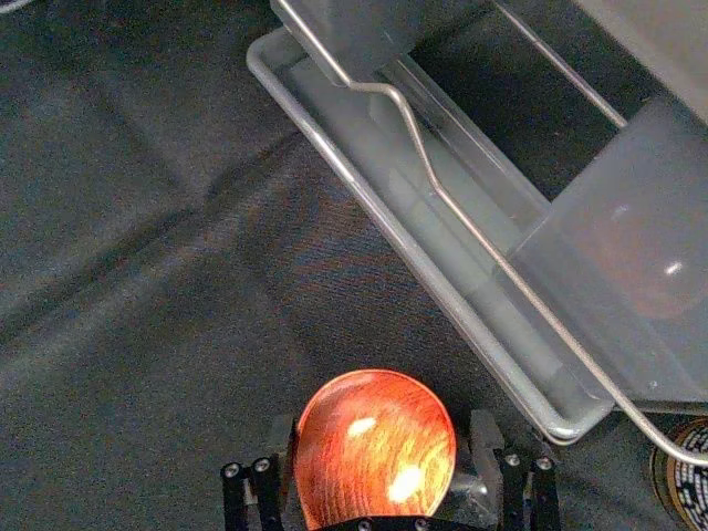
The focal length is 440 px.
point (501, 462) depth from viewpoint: 13.1 centimeters.
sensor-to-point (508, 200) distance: 20.7 centimeters.
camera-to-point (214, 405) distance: 18.8 centimeters.
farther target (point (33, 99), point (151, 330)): Point (33, 99).
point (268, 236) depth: 21.0 centimeters.
